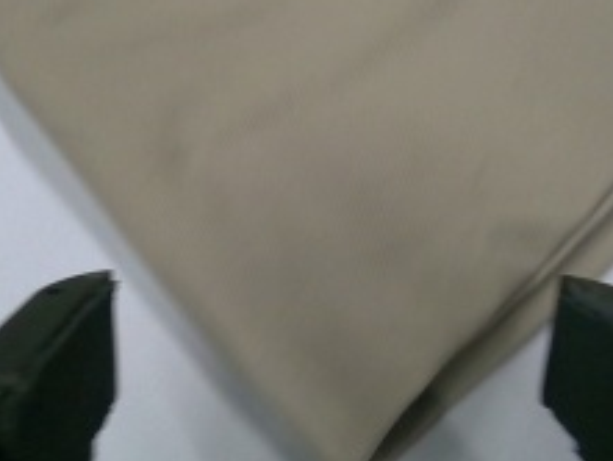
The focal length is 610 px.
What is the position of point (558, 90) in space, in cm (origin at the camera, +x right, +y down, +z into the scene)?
(6.7, -3.7, 16.8)

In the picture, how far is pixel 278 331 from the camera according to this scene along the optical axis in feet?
0.43

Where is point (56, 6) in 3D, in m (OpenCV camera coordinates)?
(-0.080, -0.071, 0.191)

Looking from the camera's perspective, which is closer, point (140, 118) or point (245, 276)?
point (245, 276)

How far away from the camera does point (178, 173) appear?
0.514 feet

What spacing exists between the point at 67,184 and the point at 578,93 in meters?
0.14

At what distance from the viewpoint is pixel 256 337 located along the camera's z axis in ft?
0.43

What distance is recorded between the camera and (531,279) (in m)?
0.14

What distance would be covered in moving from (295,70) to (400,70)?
0.03m

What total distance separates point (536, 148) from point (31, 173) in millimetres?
142

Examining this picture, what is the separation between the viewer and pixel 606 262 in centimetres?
14.3

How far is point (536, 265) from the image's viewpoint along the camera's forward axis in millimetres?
139

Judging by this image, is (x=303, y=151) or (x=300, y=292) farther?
(x=303, y=151)

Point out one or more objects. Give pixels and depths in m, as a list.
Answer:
- cloth [350, 165]: 0.157 m

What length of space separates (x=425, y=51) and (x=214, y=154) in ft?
0.23

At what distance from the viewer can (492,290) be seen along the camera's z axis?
0.14m

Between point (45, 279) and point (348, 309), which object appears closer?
point (348, 309)

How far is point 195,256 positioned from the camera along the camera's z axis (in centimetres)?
14.1
